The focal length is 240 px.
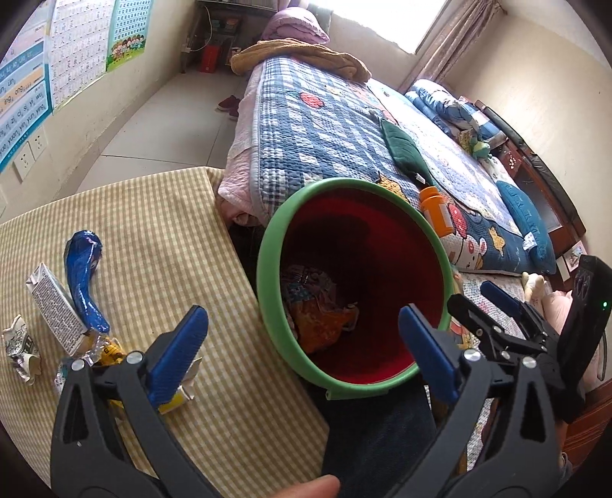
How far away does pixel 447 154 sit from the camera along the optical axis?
100.3cm

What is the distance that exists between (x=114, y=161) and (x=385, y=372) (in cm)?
125.3

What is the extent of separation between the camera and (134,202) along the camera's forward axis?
274mm

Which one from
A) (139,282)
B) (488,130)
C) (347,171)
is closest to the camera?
(139,282)

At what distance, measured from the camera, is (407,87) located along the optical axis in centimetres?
213.3

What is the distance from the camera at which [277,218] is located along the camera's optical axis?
0.21 meters

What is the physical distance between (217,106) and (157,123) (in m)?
0.44

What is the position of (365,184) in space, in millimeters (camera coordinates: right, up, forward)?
(74, 69, 276)

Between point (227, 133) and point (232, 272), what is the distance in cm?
114.4

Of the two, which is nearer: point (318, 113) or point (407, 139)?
point (318, 113)

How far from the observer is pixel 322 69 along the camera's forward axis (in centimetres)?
100.3

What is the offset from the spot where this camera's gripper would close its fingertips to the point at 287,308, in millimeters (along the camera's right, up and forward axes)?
(-27, -72, 229)

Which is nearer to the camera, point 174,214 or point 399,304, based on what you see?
point 174,214

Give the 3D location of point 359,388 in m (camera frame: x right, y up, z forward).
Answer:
(0.052, -0.141, 0.188)

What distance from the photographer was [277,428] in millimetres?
194

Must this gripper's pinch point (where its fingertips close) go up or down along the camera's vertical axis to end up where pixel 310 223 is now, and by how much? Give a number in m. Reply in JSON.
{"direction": "up", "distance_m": 0.058}

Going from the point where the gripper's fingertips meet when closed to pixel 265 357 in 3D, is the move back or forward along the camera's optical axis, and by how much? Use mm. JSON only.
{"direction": "forward", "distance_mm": 107}

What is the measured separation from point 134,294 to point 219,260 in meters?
0.12

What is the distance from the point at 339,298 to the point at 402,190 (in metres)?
0.28

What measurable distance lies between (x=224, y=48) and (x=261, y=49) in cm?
108.8

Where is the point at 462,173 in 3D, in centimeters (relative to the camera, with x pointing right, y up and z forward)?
(78.1, 33.1, 94.0)

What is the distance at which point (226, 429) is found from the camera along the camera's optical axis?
0.17 metres

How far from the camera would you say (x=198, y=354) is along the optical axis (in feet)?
0.70

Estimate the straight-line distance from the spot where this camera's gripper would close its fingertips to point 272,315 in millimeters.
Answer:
63

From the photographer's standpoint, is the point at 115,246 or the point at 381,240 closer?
the point at 115,246

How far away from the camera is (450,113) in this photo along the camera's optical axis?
1317 millimetres

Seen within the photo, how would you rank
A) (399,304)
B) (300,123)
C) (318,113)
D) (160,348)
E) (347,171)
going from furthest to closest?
(318,113)
(300,123)
(347,171)
(399,304)
(160,348)
